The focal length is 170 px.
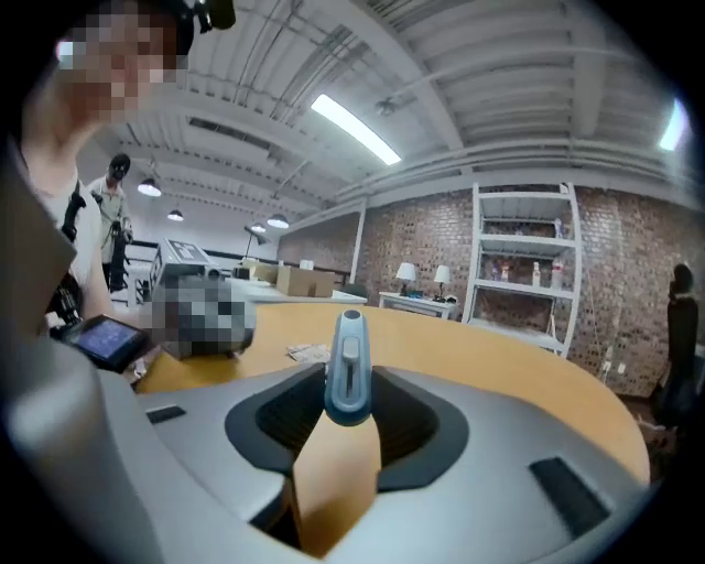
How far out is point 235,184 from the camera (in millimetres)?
3513

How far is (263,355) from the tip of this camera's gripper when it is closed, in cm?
18.6

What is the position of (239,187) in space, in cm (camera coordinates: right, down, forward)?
(-300.8, -256.0, 370.2)

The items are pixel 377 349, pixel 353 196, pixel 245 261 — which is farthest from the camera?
pixel 353 196

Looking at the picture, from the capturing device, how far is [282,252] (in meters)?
5.941

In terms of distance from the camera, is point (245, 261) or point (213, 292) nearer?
point (213, 292)

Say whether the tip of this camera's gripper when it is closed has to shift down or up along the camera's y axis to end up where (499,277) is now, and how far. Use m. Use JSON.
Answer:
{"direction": "up", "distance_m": 0.097}

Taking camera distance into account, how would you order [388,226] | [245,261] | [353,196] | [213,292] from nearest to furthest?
1. [213,292]
2. [245,261]
3. [388,226]
4. [353,196]

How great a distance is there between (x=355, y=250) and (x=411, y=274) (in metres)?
1.792

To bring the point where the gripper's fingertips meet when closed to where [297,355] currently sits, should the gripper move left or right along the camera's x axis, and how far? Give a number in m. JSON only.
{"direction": "left", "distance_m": 0.073}

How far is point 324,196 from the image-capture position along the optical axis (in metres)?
4.014

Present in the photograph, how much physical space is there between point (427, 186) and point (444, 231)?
82.0cm

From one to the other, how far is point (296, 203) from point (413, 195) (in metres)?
3.410

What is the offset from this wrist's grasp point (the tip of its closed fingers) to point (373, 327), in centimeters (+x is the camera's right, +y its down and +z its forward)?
(7.9, 8.5, 37.2)

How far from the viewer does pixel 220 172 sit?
2.594 meters

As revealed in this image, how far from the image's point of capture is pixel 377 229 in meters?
2.920

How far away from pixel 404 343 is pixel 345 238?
3.346m

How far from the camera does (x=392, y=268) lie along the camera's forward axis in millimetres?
2617

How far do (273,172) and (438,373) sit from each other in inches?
164.88

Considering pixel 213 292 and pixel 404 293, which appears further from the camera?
pixel 404 293

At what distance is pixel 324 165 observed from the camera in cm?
232.0

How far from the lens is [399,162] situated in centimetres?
212.8

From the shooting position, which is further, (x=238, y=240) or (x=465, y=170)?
(x=238, y=240)

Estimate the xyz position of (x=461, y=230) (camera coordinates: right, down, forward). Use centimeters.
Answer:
(143.4, -65.2, 185.9)

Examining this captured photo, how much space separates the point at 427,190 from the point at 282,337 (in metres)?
2.785

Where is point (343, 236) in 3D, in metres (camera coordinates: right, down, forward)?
(-0.145, -0.997, 3.594)

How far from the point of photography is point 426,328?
53.0 centimetres
